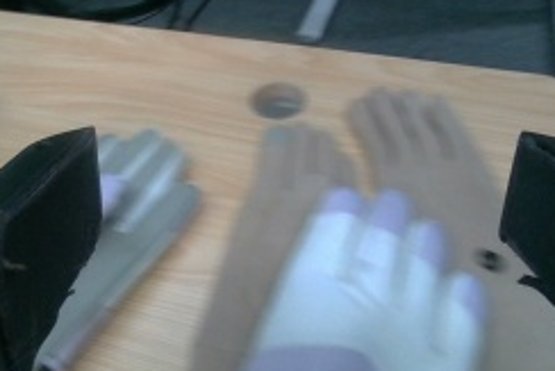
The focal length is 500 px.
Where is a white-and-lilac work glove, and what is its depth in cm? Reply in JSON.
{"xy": [371, 328], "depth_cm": 24.8}
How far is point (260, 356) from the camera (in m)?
0.248
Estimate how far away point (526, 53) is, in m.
1.439
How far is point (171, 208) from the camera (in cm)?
34.4
